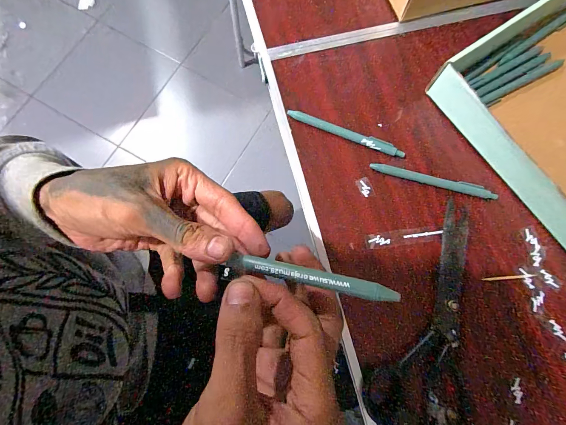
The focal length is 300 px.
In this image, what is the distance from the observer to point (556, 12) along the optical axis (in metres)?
0.37

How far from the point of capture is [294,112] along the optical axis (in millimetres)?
357

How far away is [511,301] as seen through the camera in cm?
31.6

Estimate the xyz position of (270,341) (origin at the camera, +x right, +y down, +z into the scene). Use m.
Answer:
(-0.009, 0.091, 0.207)

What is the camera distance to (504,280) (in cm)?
32.3

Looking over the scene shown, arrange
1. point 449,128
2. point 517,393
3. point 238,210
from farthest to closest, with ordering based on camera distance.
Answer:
point 449,128, point 517,393, point 238,210

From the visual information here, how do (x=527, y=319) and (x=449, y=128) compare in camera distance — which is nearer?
(x=527, y=319)

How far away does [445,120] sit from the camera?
363mm

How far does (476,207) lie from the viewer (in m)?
0.34

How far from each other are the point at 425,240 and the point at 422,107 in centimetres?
16.5

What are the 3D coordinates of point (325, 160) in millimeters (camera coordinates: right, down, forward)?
(52, -64, 366)

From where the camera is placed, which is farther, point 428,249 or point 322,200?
point 322,200

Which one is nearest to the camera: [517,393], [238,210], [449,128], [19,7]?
[238,210]

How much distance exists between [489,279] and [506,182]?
4.43 inches

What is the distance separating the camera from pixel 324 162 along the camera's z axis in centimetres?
36.7

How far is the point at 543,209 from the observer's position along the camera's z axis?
33.1 centimetres

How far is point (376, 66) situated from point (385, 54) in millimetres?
18

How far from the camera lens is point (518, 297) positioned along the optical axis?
0.32 meters

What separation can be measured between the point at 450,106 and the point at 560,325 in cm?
26.1

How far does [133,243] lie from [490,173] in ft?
1.25

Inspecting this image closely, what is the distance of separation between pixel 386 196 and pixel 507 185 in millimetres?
135

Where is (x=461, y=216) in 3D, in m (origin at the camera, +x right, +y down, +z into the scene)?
(0.199, 0.004, 0.336)
